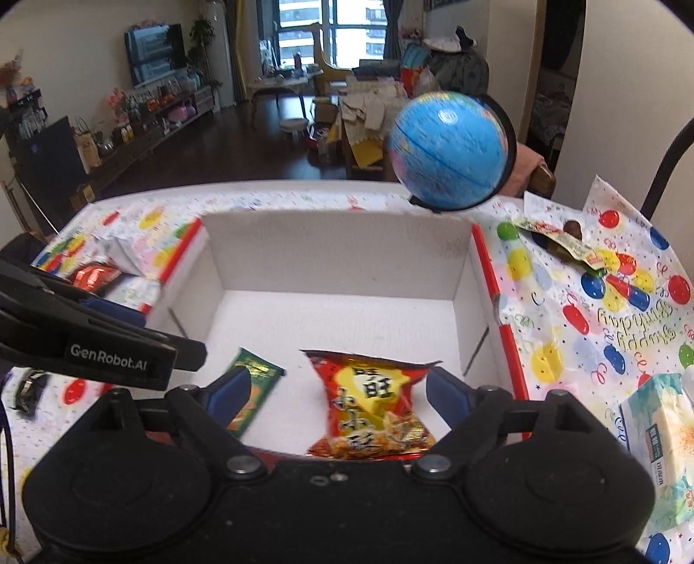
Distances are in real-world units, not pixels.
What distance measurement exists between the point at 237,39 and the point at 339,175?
134.69 inches

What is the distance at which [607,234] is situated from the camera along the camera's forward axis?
1.302 feet

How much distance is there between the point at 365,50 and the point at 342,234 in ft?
15.792

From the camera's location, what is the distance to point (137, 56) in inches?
88.66

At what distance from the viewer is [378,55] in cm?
366.1

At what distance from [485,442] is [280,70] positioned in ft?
13.442

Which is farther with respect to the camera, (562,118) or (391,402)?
(562,118)

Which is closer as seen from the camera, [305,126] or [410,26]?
[305,126]

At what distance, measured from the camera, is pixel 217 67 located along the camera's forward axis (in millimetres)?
3458

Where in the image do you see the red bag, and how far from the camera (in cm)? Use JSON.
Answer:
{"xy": [372, 412], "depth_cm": 20.5}

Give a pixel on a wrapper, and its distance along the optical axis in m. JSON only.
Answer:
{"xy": [561, 240], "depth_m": 0.389}

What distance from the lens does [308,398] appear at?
0.929 feet

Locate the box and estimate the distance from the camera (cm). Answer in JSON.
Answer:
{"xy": [338, 243], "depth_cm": 31.9}

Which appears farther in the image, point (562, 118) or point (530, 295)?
point (562, 118)

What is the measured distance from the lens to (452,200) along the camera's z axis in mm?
330

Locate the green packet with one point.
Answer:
[253, 385]

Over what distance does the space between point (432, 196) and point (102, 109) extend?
339.5 centimetres

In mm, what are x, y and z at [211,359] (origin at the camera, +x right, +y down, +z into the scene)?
(-134, 66, 313)

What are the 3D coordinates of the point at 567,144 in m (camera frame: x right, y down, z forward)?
(0.752, -0.500, 0.788)

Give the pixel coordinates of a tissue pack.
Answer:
(659, 438)

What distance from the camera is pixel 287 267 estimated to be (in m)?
0.346

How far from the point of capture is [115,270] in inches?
14.94
